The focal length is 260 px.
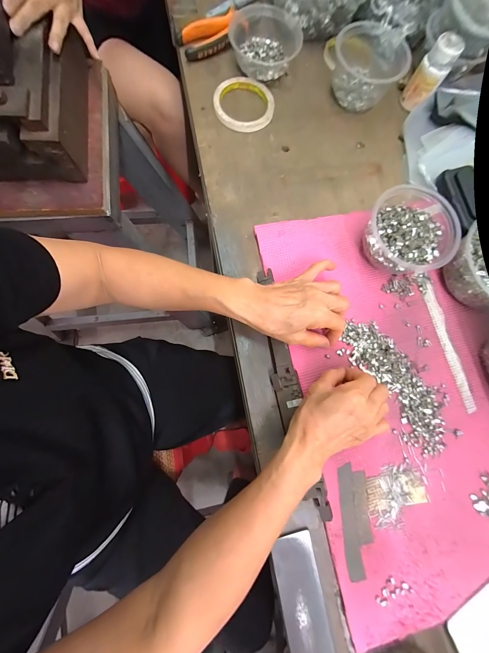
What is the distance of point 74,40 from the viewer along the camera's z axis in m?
0.40

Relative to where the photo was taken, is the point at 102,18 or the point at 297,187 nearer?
the point at 297,187

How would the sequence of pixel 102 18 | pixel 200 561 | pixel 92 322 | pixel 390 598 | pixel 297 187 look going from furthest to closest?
pixel 92 322 > pixel 102 18 > pixel 297 187 > pixel 390 598 > pixel 200 561

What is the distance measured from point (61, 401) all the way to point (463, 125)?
711 mm

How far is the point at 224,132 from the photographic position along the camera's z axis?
16.27 inches

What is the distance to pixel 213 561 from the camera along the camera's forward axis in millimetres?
236

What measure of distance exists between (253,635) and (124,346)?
550 mm

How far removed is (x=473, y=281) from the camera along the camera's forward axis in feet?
1.08

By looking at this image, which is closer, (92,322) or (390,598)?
(390,598)

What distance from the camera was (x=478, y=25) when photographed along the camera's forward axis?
0.37m

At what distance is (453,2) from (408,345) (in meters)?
0.49

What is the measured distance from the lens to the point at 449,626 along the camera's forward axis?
29.7cm

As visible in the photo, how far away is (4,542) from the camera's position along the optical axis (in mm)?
164

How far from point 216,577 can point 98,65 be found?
74.7 cm

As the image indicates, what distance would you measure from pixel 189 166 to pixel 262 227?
50.4 centimetres

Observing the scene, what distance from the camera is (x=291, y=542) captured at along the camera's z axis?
11.92 inches

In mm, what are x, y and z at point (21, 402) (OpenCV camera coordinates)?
(-176, 60, 202)

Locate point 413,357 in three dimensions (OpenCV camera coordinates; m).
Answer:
(0.232, 0.043, 0.351)

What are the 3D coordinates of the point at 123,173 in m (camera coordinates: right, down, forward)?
(-0.324, -0.411, 0.686)

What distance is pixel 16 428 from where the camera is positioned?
7.57 inches

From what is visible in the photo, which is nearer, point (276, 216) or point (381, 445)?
point (381, 445)

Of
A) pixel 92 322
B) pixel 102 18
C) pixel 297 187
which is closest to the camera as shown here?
pixel 297 187

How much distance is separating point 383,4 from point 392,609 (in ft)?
2.85
